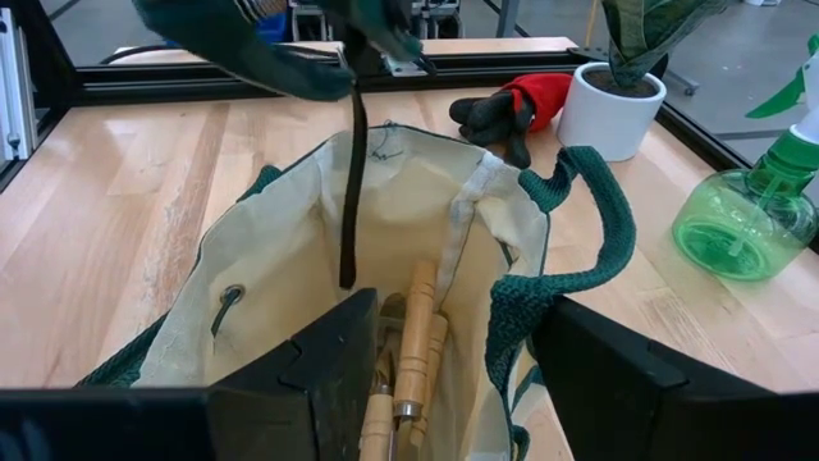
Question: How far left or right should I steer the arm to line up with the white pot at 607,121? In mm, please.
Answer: Right by 193 mm.

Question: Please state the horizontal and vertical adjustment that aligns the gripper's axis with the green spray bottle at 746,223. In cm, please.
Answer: Right by 25.1 cm; down by 5.0 cm.

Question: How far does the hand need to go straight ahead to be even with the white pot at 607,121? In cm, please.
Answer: Approximately 35.1 cm.

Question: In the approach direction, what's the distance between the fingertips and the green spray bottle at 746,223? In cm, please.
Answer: Approximately 20.8 cm.

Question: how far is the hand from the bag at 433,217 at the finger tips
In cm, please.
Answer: Approximately 8.5 cm.

